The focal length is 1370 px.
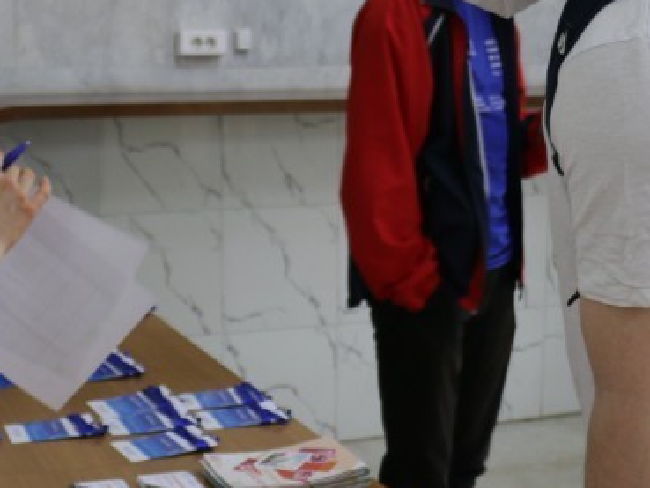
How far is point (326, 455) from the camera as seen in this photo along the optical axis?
2.11 meters

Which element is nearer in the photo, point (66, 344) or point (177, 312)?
point (66, 344)

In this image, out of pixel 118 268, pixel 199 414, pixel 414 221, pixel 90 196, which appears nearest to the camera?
pixel 118 268

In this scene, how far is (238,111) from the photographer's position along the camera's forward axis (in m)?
4.22

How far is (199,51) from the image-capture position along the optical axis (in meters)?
4.52

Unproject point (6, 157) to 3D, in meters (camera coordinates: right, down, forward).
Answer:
(-0.38, -0.10, 1.61)

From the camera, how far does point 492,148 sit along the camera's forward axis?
3.10 metres

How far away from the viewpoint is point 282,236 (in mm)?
4733

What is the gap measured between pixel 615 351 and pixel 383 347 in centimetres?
197

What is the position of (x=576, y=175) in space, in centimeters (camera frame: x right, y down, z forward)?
(22, -6, 121)

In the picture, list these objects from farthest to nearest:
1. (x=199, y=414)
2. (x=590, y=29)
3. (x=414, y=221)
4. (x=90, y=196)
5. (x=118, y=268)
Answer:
1. (x=90, y=196)
2. (x=414, y=221)
3. (x=199, y=414)
4. (x=118, y=268)
5. (x=590, y=29)

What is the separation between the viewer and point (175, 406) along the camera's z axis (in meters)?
2.41

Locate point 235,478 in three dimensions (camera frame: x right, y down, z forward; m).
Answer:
(-0.13, 0.34, 2.00)

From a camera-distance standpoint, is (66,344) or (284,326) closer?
(66,344)

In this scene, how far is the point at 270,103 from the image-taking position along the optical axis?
427cm

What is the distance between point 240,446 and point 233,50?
2591 millimetres

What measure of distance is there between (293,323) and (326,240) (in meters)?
0.31

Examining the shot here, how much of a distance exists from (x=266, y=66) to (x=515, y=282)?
5.58 ft

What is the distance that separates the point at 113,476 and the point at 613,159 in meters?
1.14

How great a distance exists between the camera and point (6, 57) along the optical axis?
14.1 ft

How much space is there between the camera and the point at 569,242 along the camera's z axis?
1355 millimetres

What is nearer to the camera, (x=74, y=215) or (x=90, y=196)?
(x=74, y=215)

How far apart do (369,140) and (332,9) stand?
70.7 inches
